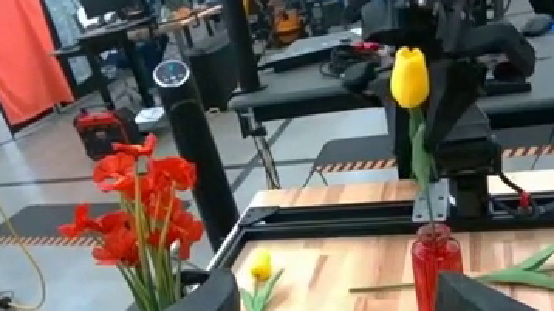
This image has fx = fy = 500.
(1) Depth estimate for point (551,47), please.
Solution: 121cm
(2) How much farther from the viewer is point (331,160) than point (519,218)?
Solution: 244cm
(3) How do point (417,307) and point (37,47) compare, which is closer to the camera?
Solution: point (417,307)
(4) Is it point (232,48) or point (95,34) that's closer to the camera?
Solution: point (232,48)
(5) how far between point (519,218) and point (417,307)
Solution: 22cm
